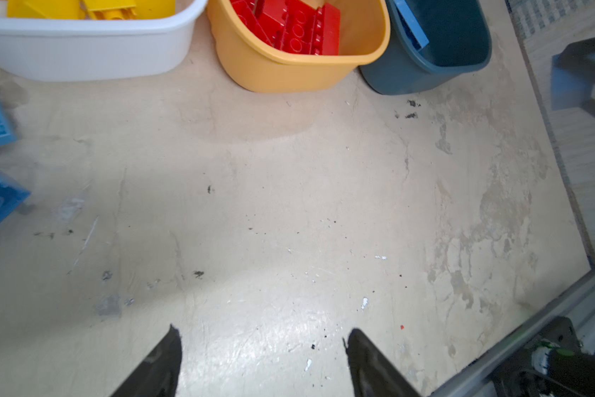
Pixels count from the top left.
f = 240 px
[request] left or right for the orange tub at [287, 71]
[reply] right
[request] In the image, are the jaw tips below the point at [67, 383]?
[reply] no
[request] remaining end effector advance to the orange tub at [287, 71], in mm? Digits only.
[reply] 148
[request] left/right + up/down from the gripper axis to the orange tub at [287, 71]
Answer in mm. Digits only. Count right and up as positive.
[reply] [16, 91]
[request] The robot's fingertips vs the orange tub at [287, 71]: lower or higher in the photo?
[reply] lower
